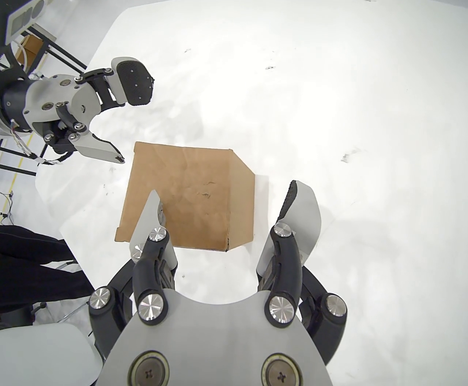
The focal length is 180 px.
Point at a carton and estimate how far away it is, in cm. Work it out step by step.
Location: (190, 183)
Edges: (183, 247), (192, 147)
Span in pixels = √((192 − 183)² + (247 − 147)²) = 100 px
Real span ≈ 7.6 cm
Distance from the camera = focal length × real span ÷ span in pixels = 180 × 7.6 ÷ 100 = 13.7 cm
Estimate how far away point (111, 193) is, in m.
0.331
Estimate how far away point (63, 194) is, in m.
0.410
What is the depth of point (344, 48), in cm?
19.9
